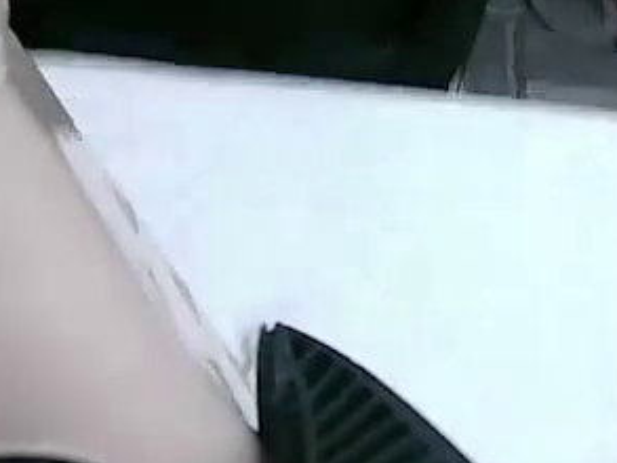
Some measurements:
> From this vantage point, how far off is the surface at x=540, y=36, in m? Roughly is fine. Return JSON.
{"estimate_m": 1.47}
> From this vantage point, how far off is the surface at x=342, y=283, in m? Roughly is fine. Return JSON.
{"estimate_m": 0.37}
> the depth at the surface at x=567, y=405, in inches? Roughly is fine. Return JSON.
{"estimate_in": 14}
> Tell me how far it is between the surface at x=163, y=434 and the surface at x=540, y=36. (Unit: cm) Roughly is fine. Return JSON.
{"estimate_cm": 144}
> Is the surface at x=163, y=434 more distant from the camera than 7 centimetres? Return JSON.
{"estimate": true}
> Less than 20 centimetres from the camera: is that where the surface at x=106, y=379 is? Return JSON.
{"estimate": true}
